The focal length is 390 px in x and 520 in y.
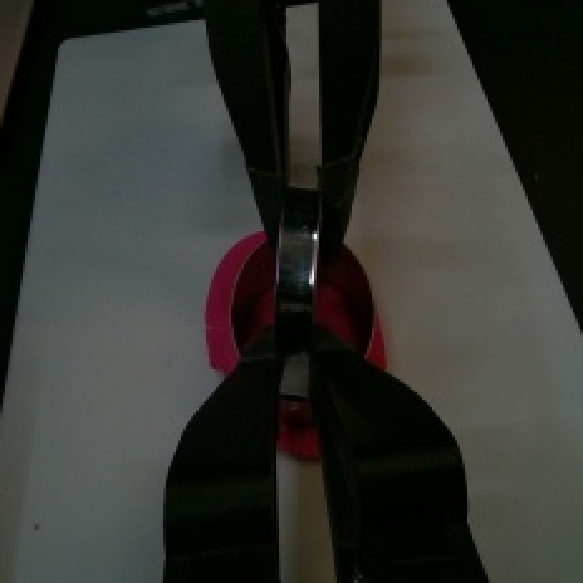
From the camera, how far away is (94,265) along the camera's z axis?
0.173m

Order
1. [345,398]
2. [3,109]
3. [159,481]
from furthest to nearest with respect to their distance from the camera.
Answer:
1. [3,109]
2. [159,481]
3. [345,398]

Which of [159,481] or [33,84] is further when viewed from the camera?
[33,84]

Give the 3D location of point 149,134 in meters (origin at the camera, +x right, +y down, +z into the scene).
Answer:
(-0.072, -0.059, 0.198)

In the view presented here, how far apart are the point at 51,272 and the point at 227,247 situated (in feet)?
0.256

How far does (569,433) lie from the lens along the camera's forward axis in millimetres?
154

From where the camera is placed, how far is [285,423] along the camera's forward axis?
0.139 metres

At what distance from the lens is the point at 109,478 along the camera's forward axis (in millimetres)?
146

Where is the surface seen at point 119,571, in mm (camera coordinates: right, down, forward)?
(-61, 75, 137)

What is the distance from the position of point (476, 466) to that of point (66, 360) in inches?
6.56

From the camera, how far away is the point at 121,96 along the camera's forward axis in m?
0.205

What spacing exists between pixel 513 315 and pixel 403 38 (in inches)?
5.14

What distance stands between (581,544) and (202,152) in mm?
201

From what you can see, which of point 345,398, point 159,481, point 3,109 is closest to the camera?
point 345,398

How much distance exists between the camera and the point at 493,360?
0.163 m

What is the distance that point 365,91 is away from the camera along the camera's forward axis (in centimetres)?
12.4

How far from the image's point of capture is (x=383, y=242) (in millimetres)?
180

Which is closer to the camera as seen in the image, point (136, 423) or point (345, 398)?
point (345, 398)

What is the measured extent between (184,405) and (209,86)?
0.418ft

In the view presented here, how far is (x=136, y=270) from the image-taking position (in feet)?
0.569

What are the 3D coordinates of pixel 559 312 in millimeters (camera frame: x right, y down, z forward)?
(117, 7, 171)

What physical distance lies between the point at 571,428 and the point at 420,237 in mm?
83
